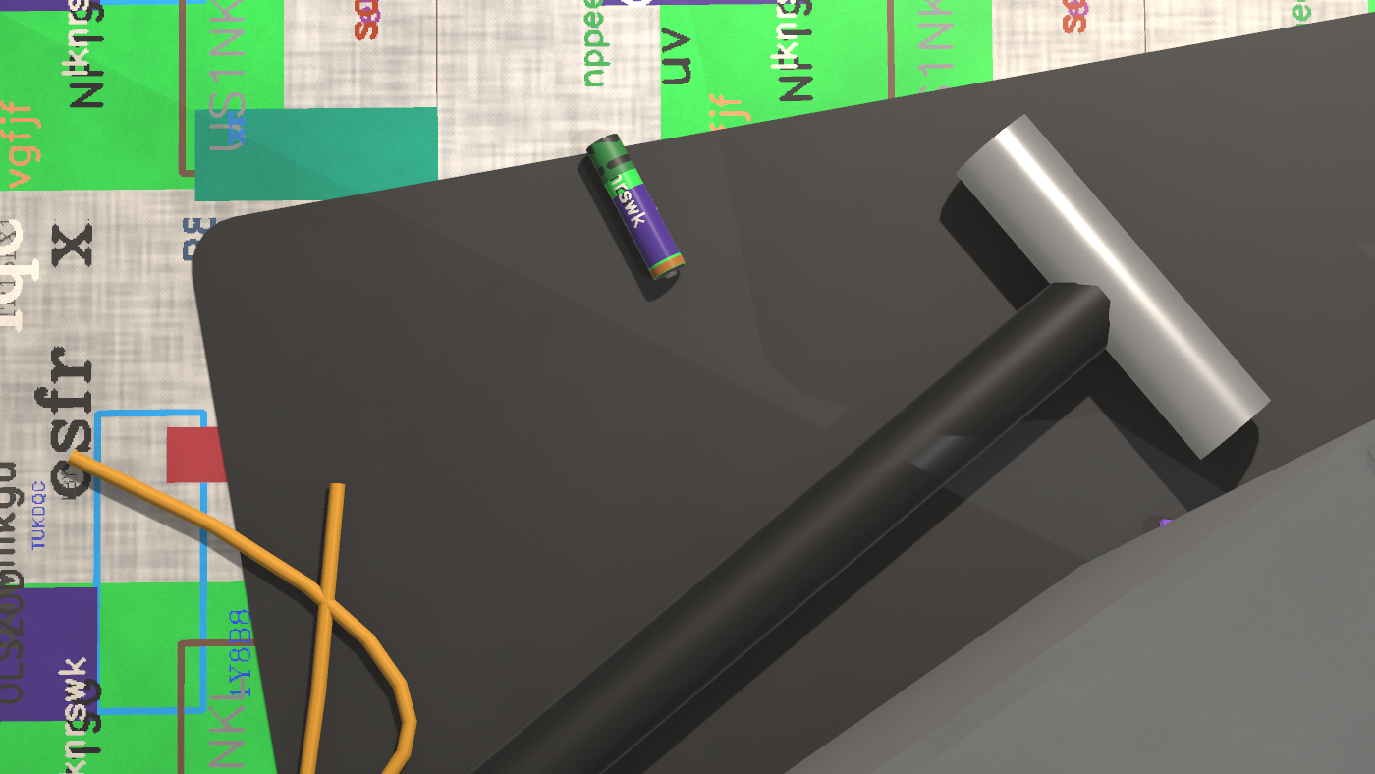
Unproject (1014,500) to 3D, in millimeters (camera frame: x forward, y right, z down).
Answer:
(1193, 96, 33)

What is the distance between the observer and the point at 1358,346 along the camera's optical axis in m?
1.197

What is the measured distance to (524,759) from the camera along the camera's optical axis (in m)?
1.161

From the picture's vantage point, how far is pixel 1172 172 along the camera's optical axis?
1202mm

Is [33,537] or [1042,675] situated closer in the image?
[1042,675]

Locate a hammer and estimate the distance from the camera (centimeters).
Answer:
[916, 451], 116.8 centimeters

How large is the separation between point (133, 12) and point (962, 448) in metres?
0.279

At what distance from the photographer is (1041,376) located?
1172 millimetres

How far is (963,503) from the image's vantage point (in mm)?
1193

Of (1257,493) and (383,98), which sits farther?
(383,98)

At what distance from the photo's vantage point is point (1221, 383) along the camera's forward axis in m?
1.170

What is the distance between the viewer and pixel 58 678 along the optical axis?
1.188 meters

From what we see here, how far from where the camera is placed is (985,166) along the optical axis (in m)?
1.177

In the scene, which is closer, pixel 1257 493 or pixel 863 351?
pixel 1257 493

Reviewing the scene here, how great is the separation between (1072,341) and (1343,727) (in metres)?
0.506

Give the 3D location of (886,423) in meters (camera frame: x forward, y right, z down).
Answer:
(1.179, 0.058, 0.011)

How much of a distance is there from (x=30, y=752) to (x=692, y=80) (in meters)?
0.278

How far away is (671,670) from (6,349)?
0.722 ft
